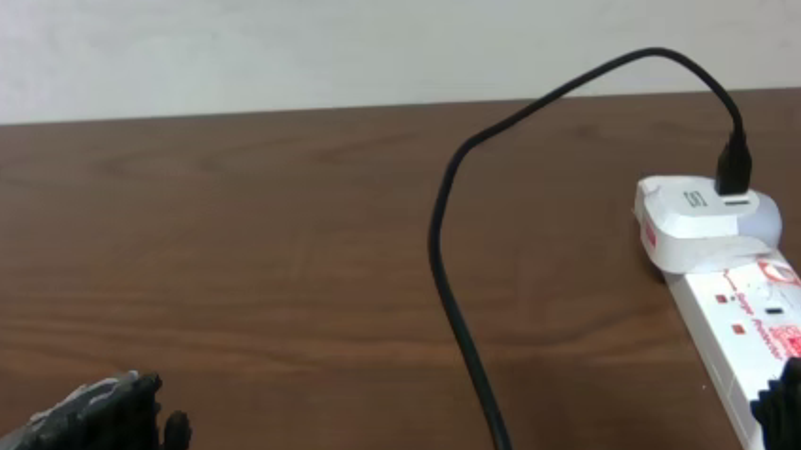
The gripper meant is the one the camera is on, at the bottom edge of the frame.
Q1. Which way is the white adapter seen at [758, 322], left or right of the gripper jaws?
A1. Right.

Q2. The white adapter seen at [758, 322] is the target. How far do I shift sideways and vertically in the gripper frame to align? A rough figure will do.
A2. Move the gripper 15 cm right and 11 cm down.

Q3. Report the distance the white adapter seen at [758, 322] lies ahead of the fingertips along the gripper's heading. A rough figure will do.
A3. It's 18 cm.

